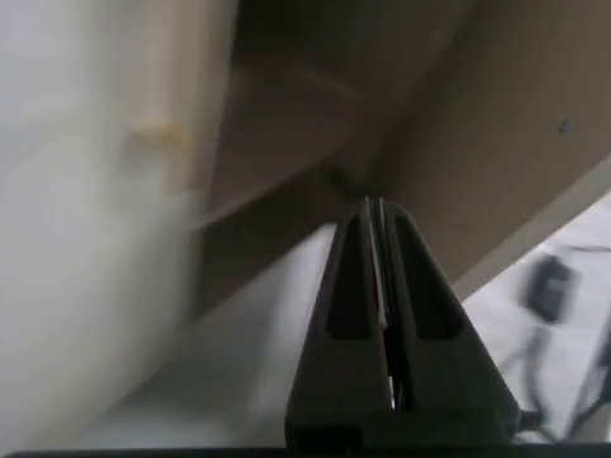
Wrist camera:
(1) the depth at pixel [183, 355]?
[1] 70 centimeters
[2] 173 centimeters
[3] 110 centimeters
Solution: [1]
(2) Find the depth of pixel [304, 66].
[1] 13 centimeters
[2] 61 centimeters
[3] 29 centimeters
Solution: [2]
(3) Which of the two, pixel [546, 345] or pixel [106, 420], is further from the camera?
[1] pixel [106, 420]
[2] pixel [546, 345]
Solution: [2]
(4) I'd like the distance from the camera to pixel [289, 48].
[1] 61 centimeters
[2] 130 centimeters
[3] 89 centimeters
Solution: [1]
